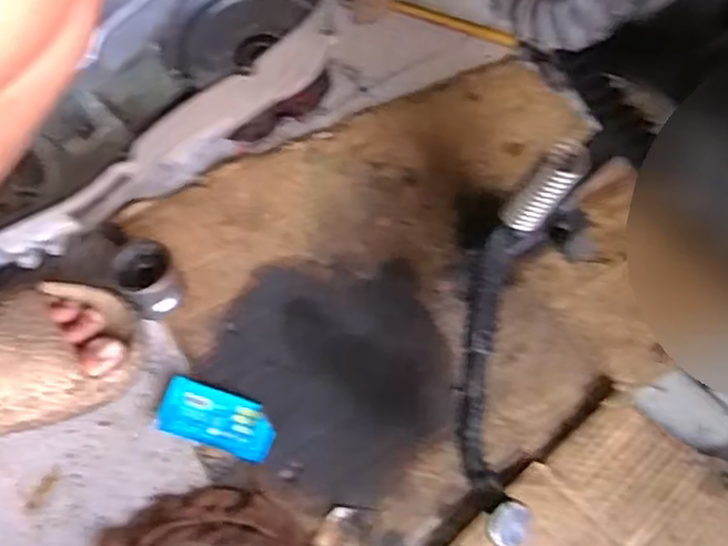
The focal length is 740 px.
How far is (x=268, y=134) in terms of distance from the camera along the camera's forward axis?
0.75m

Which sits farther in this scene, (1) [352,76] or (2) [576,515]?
(1) [352,76]

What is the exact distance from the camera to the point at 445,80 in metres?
0.81

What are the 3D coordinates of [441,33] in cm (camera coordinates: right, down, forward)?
(9.0, -27.7, 84.9)

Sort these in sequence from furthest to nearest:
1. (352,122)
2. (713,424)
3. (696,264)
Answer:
(352,122) > (696,264) > (713,424)

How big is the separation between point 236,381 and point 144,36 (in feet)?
1.21

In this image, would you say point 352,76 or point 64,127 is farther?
point 352,76

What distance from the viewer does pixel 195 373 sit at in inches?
23.26

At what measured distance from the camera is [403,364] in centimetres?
60.1

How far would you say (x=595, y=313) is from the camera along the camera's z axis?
0.64 meters

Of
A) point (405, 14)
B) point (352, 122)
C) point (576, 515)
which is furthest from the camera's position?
point (405, 14)

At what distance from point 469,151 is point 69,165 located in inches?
14.94

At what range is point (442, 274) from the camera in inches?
25.57

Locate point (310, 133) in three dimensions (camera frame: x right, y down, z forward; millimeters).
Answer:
(-54, -142, 754)

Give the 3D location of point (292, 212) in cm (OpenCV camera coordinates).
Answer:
(-6.6, -5.6, 68.8)

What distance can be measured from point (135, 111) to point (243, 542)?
39.5 centimetres

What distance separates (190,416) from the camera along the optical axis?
1.875 ft

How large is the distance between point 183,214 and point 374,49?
30.7 cm

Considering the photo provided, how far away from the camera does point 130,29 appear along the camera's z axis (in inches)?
28.72

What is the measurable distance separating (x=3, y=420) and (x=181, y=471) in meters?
0.13

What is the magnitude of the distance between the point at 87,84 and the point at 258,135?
0.543 feet

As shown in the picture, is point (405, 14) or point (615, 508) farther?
point (405, 14)

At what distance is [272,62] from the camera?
637 mm
